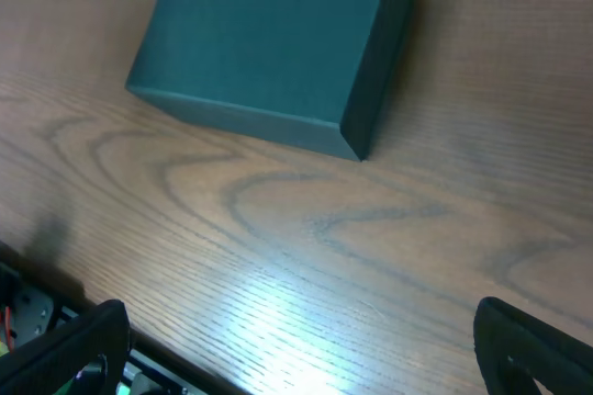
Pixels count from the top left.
jaw alignment to the dark green matte rectangular box seen at <264, 69> = left 2.4 centimeters, up 4.8 centimeters
